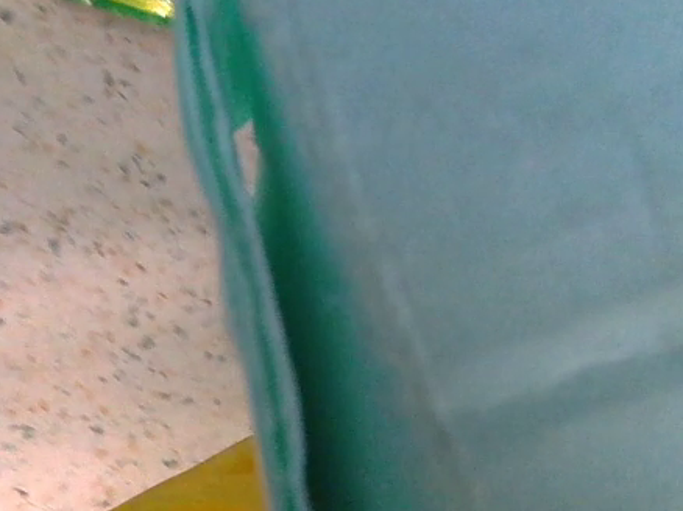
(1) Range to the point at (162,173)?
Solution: About 16.5 cm.
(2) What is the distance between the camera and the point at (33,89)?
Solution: About 14.5 cm.
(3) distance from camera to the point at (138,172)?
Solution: About 16.1 cm.
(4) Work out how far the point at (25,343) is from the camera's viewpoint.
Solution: About 14.6 cm.
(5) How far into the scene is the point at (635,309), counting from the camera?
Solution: About 14.8 cm.
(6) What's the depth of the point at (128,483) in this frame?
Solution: About 16.2 cm.
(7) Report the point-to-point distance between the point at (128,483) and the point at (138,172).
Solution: About 8.5 cm.
